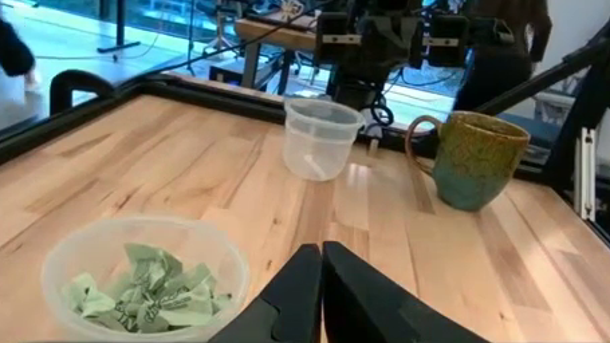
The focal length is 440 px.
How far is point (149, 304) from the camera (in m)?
0.232
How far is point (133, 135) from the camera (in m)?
0.594
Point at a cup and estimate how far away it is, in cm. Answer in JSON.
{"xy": [483, 142], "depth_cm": 52.0}
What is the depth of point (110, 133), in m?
0.583
